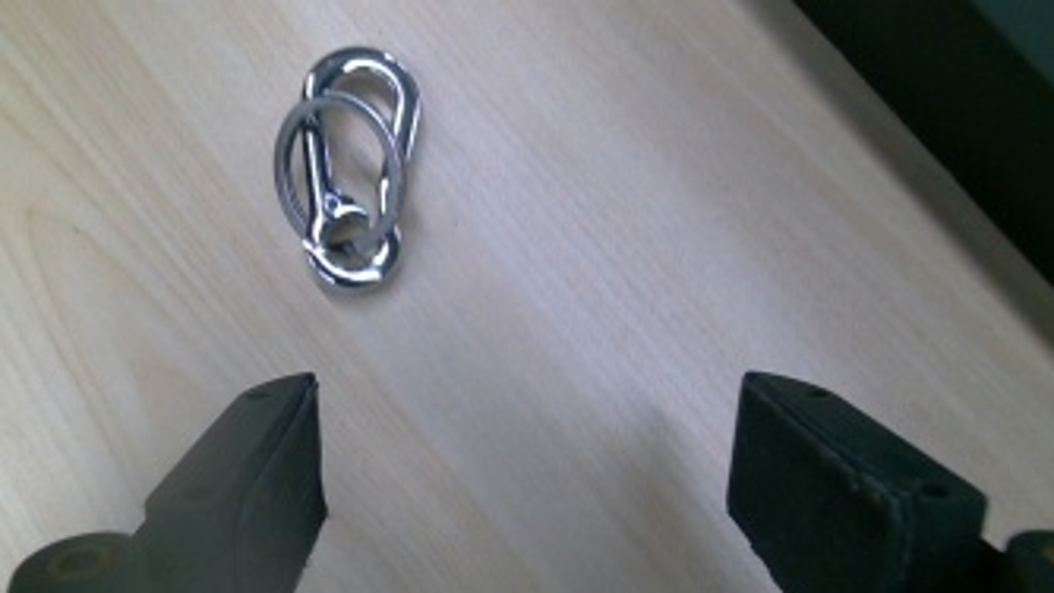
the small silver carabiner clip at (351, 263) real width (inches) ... 1.0
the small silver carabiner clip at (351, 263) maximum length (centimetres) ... 4.6
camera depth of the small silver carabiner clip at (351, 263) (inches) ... 5.3
